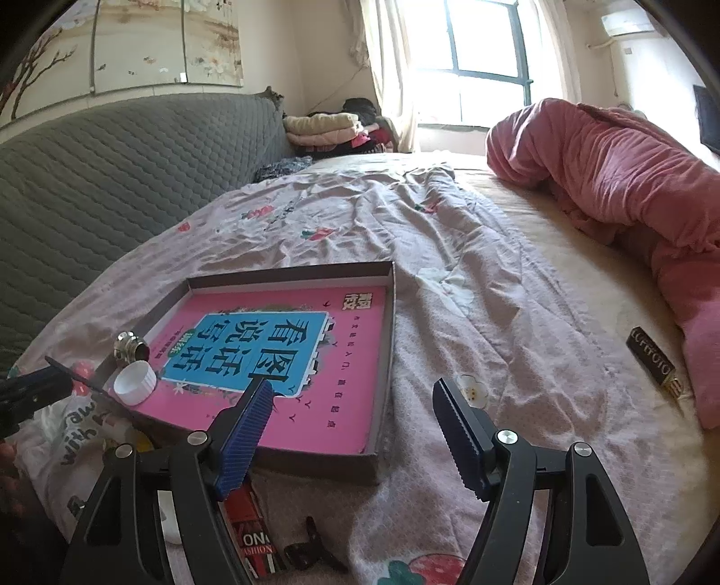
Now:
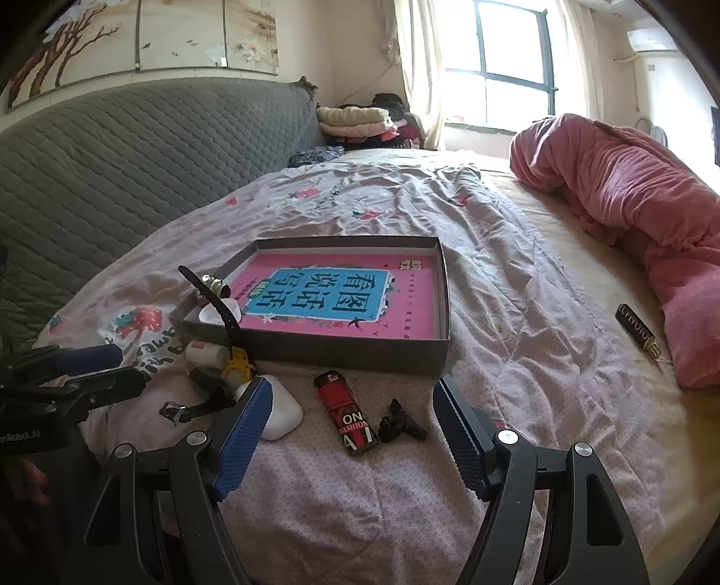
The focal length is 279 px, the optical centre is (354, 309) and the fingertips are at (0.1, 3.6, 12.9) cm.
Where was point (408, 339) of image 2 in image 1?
[321, 450]
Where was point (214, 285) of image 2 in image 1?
[129, 344]
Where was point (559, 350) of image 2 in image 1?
[557, 425]
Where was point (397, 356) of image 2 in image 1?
[311, 466]
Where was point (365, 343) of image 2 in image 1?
[266, 453]
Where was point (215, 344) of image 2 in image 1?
[127, 419]
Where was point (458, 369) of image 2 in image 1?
[398, 483]
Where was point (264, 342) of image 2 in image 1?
[166, 426]
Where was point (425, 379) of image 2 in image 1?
[355, 490]
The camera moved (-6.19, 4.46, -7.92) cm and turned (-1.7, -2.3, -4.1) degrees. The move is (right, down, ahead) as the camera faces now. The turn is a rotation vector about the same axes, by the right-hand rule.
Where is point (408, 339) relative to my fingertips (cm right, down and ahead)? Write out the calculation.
Match in image 1: (321, 450)
Lens distortion: too large to triangulate
Depth by eye ≈ 20.9 cm
Right of the camera ≈ 4.1 cm
Down from the camera ≈ 2.4 cm
Offset = (right, down, depth) - fingertips = (4.1, 2.4, 20.9) - (0.1, 3.6, 12.9) = (4.0, -1.2, 8.0) cm
Between the fingers? no
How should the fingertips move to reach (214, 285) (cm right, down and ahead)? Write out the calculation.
Match in image 1: (129, 344)
Lens distortion: too large to triangulate
Depth by eye ≈ 31.6 cm
Right of the camera ≈ -17.5 cm
Down from the camera ≈ -3.0 cm
Offset = (right, down, depth) - fingertips = (-17.5, -3.0, 31.6) - (0.1, 3.6, 12.9) = (-17.6, -6.6, 18.7) cm
Between the fingers? no
